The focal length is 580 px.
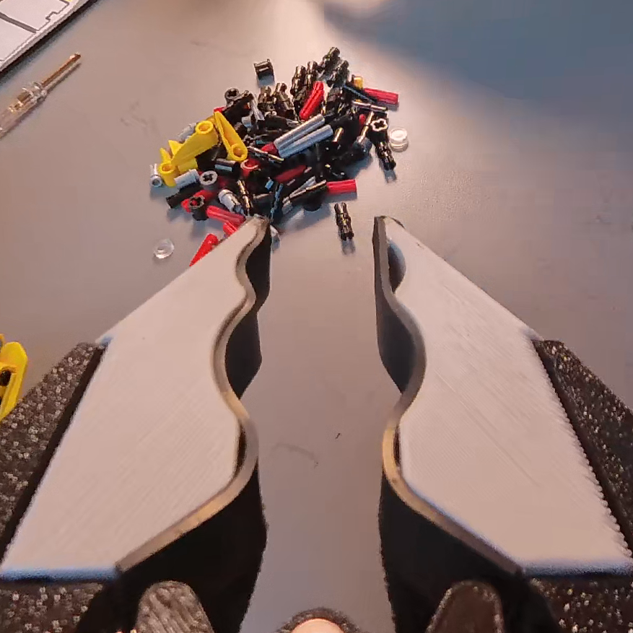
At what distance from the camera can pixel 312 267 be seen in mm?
217

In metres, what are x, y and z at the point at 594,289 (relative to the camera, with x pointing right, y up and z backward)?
(0.095, 0.010, -0.196)

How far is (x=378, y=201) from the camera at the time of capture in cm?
22.8

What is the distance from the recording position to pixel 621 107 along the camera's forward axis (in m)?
0.231

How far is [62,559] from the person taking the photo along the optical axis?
6.6 centimetres

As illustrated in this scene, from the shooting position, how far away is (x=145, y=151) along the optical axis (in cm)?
25.9

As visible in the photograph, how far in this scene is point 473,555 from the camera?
6.7 centimetres

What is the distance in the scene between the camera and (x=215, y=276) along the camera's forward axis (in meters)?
0.112

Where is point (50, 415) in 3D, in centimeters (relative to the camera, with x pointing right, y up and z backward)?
(-3.7, -1.3, -8.4)

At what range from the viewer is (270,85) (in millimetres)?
269

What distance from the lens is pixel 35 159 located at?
0.876 ft

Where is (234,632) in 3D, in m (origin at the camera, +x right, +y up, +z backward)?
(-0.022, -0.085, -0.163)
